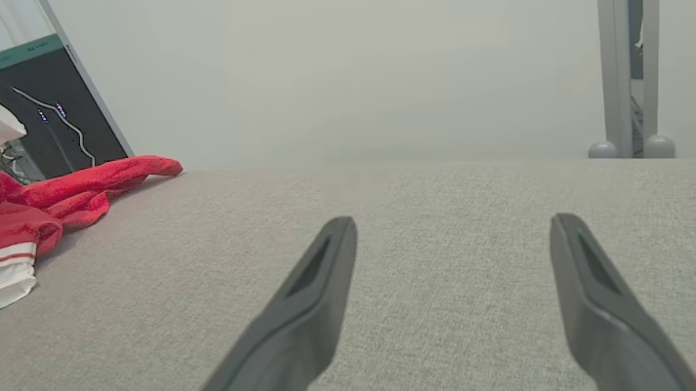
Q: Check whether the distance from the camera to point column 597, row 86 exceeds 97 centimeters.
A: no
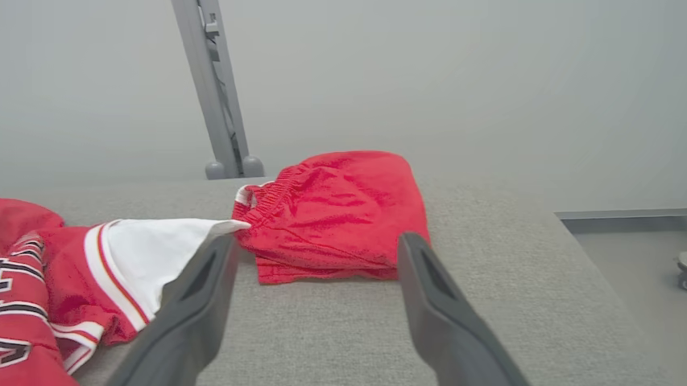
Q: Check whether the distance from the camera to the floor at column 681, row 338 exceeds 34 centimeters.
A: yes
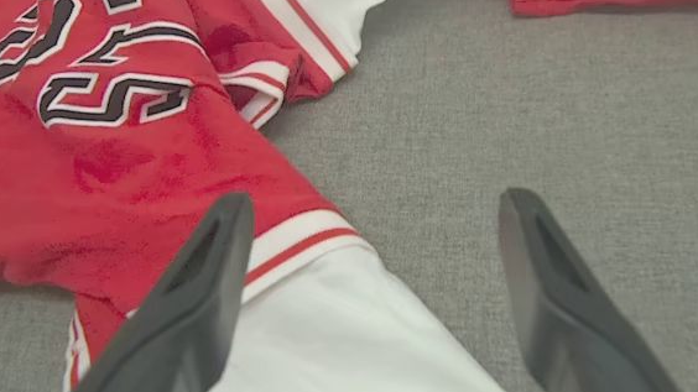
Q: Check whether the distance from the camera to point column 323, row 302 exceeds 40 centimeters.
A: no
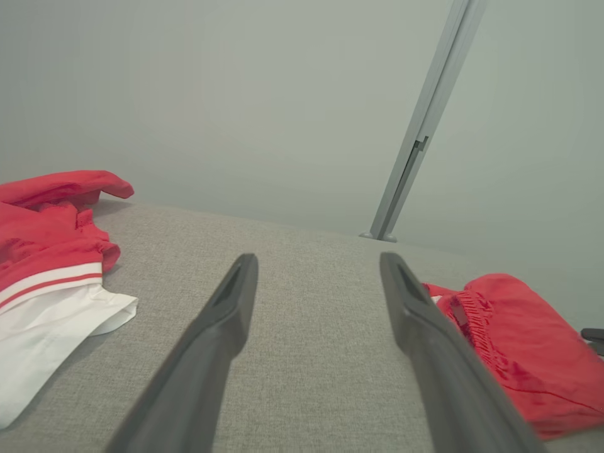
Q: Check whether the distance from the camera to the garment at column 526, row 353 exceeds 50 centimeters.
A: no
